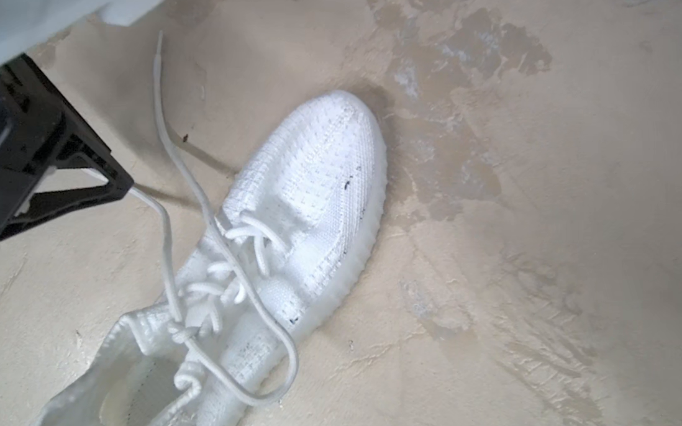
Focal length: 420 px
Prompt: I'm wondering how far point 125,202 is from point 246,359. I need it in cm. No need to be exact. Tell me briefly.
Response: A straight line from point 246,359 to point 125,202 would be 14cm long.

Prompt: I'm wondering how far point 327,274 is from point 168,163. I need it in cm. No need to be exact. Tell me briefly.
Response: A straight line from point 168,163 to point 327,274 would be 14cm long.

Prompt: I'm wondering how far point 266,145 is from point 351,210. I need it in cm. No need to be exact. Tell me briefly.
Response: A straight line from point 351,210 to point 266,145 would be 6cm long.

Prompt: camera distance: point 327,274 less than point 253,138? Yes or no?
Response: yes

